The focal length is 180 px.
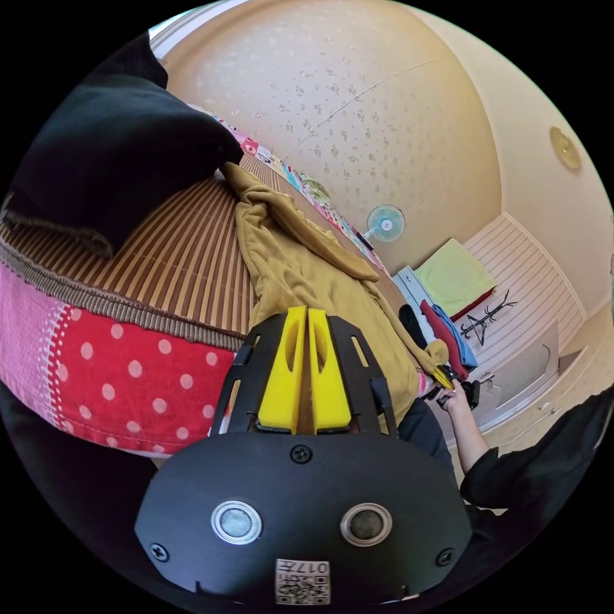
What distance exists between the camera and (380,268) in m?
1.403

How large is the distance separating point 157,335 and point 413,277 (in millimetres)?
2841

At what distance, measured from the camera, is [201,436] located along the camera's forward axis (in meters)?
0.091

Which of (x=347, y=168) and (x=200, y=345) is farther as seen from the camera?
(x=347, y=168)

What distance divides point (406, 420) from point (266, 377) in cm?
53.7

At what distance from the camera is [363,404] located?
64 millimetres

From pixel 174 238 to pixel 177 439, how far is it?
171mm

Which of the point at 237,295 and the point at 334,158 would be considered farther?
the point at 334,158

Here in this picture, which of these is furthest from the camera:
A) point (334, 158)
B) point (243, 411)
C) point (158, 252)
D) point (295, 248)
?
point (334, 158)

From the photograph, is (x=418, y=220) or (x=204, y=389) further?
(x=418, y=220)

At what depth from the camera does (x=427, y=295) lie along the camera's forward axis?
2157 millimetres

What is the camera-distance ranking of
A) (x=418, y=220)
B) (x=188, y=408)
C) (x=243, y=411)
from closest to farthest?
(x=243, y=411), (x=188, y=408), (x=418, y=220)

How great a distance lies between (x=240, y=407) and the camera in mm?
62

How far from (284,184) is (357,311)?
0.690 metres

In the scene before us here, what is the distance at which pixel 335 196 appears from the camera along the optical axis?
164.3 cm

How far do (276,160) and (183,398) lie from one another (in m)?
1.582

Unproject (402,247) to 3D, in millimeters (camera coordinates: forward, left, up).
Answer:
(2248, -1330, 848)

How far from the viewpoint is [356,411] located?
2.44 inches

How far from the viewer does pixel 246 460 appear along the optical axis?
41 millimetres

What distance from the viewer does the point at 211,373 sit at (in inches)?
4.27

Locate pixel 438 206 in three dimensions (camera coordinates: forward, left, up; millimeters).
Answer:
(1771, -1716, 1331)

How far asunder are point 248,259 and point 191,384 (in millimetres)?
139

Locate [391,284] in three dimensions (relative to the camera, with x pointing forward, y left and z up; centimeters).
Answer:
(131.2, -65.6, 18.0)
